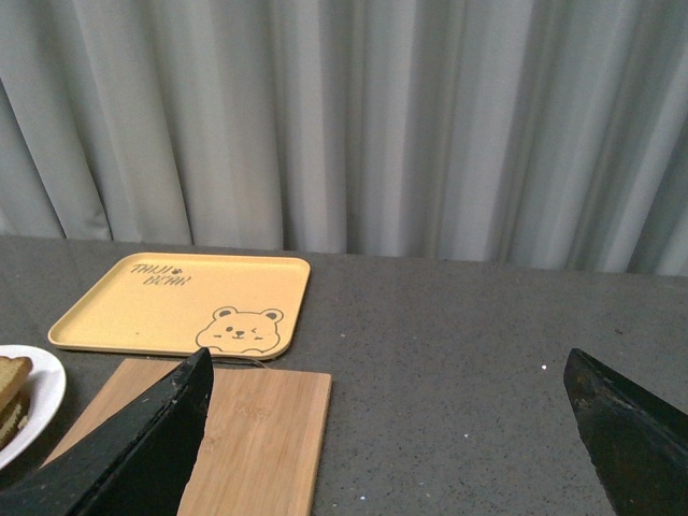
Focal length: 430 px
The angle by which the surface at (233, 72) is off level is 86 degrees.
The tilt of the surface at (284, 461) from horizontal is 5 degrees.
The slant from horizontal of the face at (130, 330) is 1 degree.
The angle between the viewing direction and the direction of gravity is 61 degrees.
